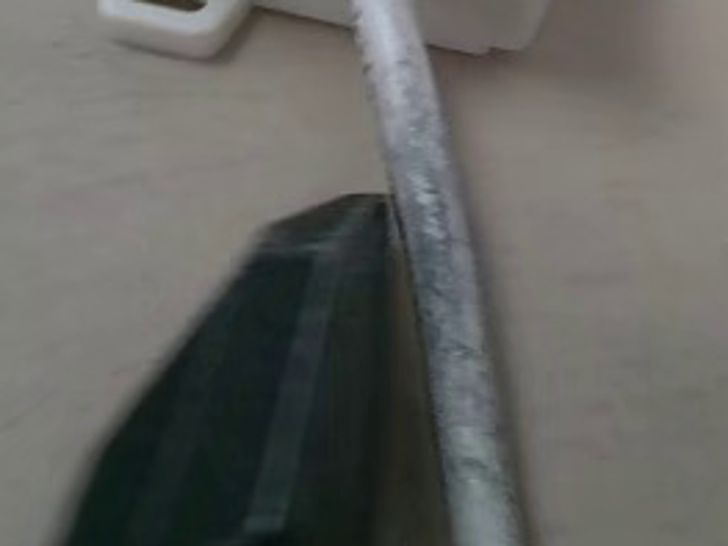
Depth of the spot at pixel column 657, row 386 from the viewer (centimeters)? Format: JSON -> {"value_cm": 10}
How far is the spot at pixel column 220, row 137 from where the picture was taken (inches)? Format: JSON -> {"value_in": 5}
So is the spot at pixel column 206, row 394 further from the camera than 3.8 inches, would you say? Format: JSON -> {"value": false}
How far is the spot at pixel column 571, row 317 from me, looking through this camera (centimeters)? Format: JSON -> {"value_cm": 11}
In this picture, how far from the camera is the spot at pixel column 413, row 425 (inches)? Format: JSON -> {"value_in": 4}
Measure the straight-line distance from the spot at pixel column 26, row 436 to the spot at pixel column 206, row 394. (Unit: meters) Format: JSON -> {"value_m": 0.04}
